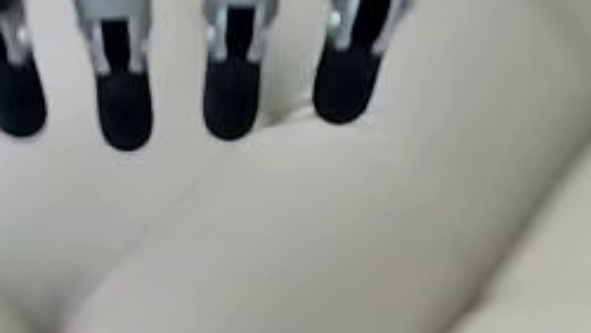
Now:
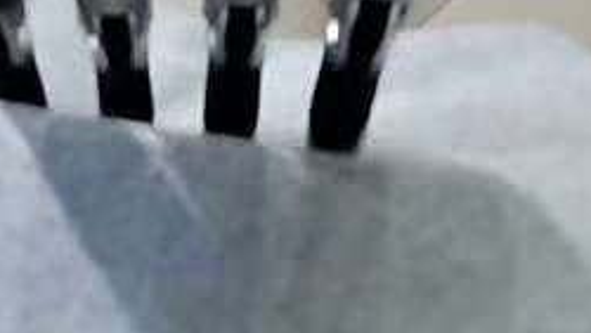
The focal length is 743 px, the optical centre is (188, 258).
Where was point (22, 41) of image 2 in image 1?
on the gripper
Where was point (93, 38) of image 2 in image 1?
on the gripper
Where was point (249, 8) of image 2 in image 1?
on the gripper
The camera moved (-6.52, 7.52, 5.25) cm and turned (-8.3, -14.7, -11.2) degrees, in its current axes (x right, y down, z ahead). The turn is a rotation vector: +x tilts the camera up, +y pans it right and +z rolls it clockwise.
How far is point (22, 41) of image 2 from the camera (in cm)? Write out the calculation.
Match in image 1: it moves with the camera, so can't triangulate
Estimated depth: about 13.0 cm
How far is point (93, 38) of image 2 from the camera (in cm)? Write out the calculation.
Match in image 1: it moves with the camera, so can't triangulate
Estimated depth: about 12.9 cm
